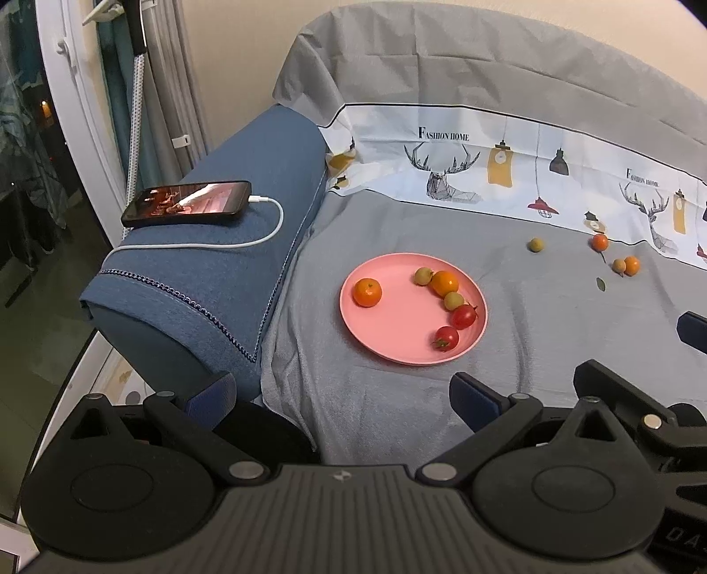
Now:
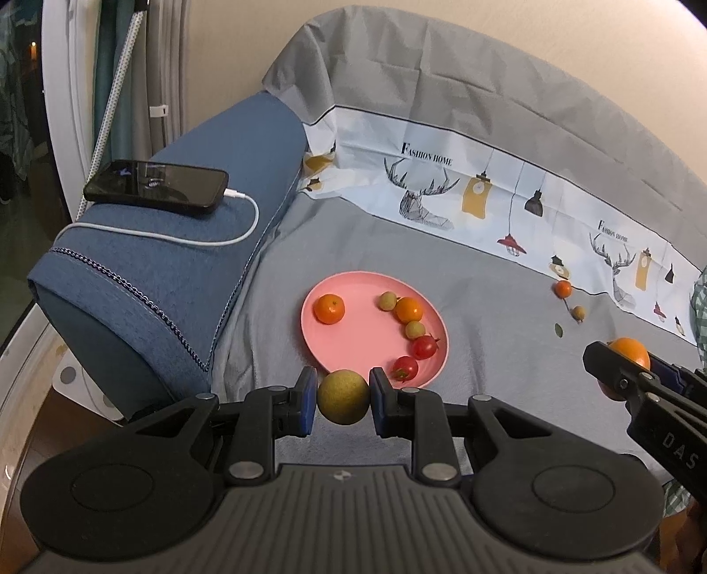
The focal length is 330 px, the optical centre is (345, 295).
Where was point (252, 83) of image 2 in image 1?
[264, 98]
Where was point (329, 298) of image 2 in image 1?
[365, 282]
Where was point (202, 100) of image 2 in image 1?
[222, 124]
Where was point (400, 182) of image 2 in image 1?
[423, 165]
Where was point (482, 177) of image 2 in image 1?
[501, 146]
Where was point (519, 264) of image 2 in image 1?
[553, 225]
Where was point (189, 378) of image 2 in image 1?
[236, 369]
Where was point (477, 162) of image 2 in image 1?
[493, 132]
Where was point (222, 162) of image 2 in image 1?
[245, 174]
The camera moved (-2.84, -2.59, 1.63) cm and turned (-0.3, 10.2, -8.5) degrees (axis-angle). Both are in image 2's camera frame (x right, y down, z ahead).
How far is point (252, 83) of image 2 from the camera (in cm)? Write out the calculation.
In image 1: (264, 98)
Lens distortion: too large to triangulate
Estimated depth ≈ 81.5 cm
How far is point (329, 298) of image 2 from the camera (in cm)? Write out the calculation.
In image 1: (365, 282)
Lens distortion: small
Without the rotation = (365, 282) rotated by (0.3, -10.2, 8.5) degrees = (308, 279)
Disparity in x = 308 - 329 = -21 px
Pixels from centre = 308 - 345 = -37 px
Depth = (focal length · move right - pixels from centre · move ahead) / disparity = (330 · (-2.84) - (-37) · 1.63) / (-21) = (-937.2 - (-60.31)) / (-21) = -876.89 / (-21) = 41.8 cm
